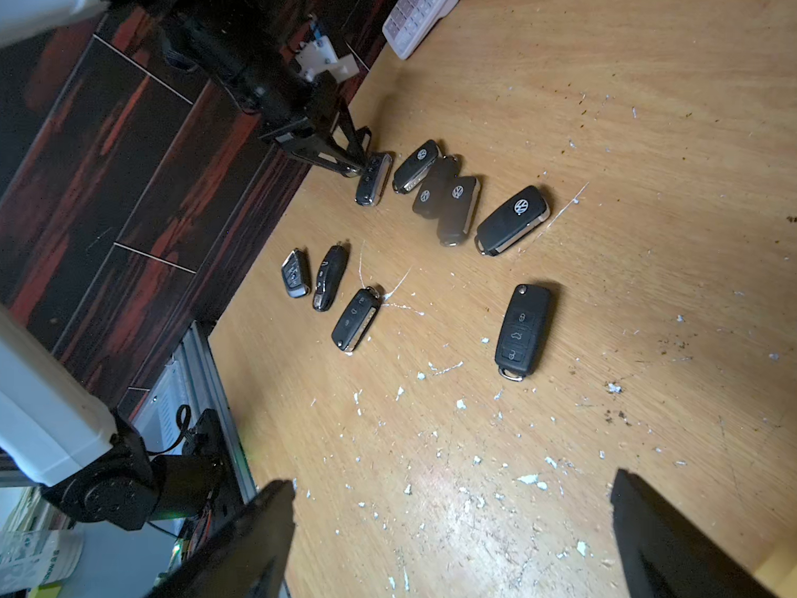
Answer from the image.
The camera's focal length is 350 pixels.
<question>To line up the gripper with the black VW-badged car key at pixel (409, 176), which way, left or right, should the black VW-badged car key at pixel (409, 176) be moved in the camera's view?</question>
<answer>right</answer>
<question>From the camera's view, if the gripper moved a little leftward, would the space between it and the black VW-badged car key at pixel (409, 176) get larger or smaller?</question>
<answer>smaller</answer>
